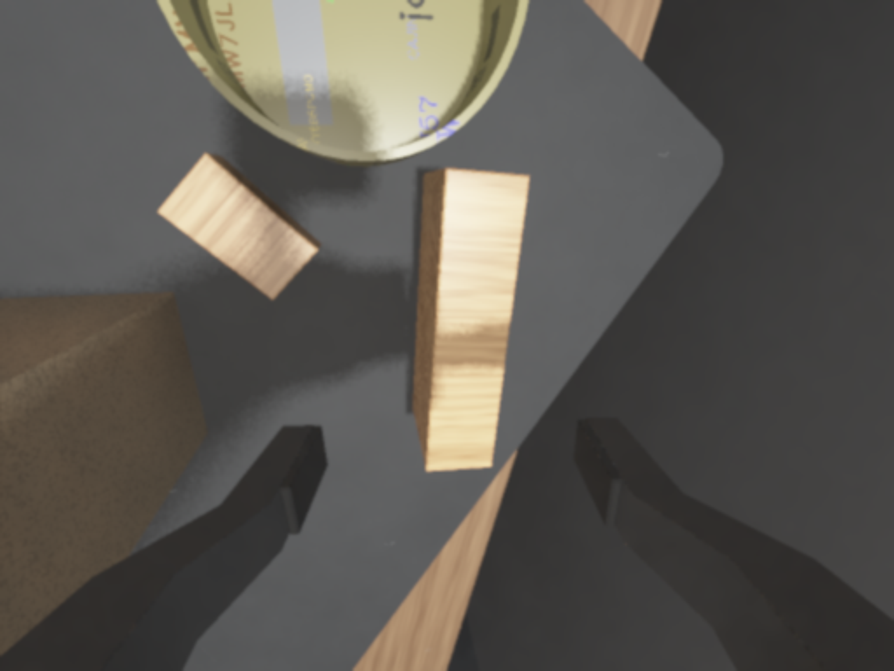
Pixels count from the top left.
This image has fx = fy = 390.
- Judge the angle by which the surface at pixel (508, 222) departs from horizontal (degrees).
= 0
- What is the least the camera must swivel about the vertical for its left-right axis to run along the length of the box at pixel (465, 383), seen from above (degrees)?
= 86
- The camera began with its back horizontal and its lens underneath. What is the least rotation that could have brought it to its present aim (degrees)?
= 23
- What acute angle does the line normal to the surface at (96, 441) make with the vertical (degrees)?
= 90
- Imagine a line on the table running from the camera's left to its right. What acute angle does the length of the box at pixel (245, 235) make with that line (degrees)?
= 45
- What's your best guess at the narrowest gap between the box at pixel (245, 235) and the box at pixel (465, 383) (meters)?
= 0.051
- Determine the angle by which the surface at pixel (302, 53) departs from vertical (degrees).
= 90
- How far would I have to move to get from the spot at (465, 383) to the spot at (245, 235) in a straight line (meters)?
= 0.119
